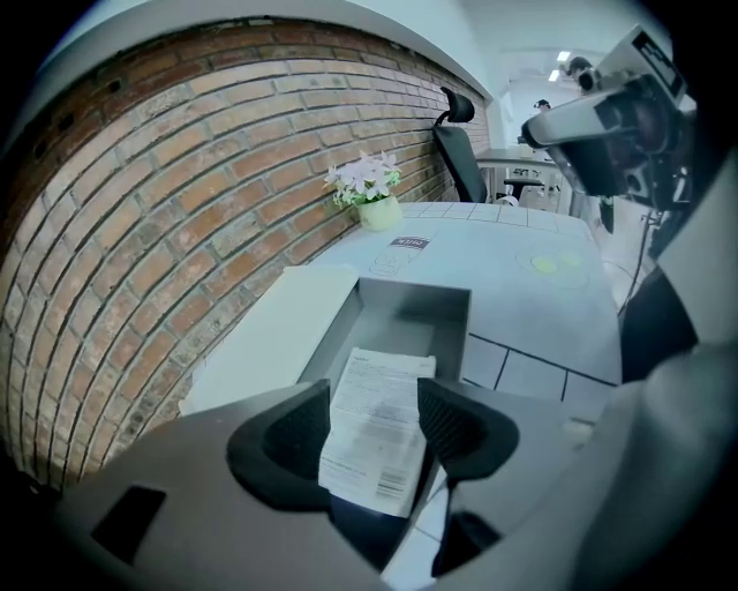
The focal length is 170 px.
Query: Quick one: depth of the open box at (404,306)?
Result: 8.4 inches
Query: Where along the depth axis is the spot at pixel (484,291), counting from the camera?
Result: 8.5 inches
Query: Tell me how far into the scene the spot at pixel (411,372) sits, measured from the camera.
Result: 6.4 inches
